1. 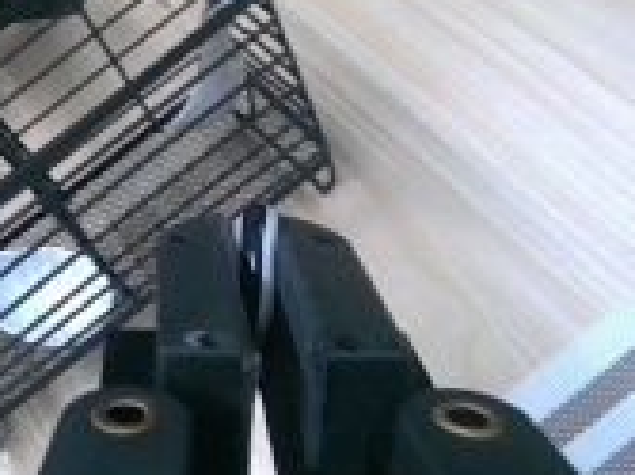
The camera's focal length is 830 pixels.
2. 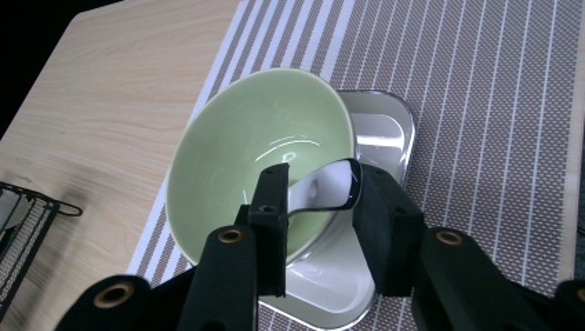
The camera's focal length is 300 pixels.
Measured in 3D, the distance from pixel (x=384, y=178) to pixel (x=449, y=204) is 106 millimetres.
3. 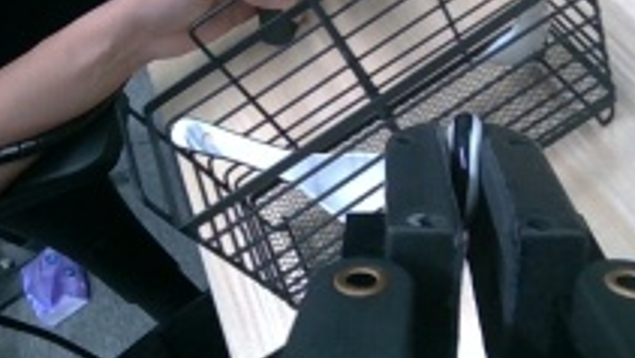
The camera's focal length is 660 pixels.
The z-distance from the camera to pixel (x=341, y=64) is 456 millimetres.
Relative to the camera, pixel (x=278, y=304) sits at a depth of 392 millimetres.
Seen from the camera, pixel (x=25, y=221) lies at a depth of 560 millimetres.
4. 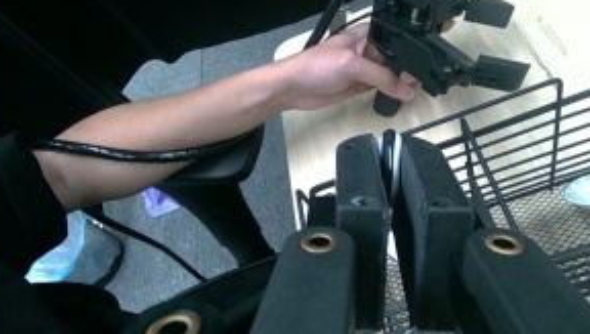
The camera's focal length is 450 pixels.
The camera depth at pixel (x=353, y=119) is 448 millimetres.
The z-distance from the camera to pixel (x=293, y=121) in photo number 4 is 479 millimetres.
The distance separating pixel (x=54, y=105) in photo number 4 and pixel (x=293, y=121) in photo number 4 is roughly 1022 millimetres.
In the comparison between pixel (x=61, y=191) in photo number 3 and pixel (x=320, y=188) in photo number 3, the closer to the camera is pixel (x=320, y=188) in photo number 3.
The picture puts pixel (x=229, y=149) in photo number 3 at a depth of 335 millimetres.
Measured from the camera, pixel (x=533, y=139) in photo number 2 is 167 millimetres away.
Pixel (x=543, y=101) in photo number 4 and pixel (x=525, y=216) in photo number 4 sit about 112 millimetres from each other.
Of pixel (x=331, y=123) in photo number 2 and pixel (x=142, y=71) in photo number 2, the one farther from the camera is pixel (x=142, y=71) in photo number 2.
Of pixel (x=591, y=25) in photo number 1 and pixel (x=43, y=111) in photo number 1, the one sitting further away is pixel (x=43, y=111) in photo number 1.
